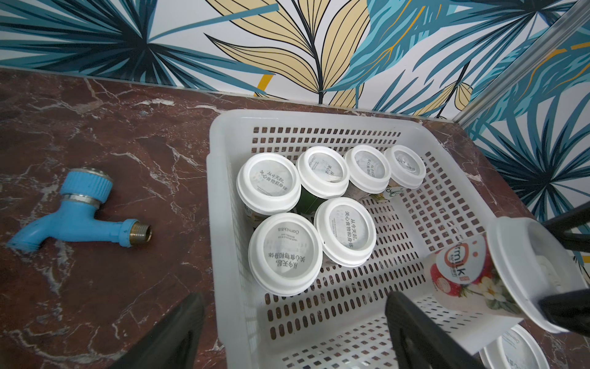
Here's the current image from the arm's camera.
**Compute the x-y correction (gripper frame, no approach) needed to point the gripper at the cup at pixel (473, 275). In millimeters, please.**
Right: 140mm, then down: 45mm

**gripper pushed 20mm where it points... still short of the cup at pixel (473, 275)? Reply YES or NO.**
YES

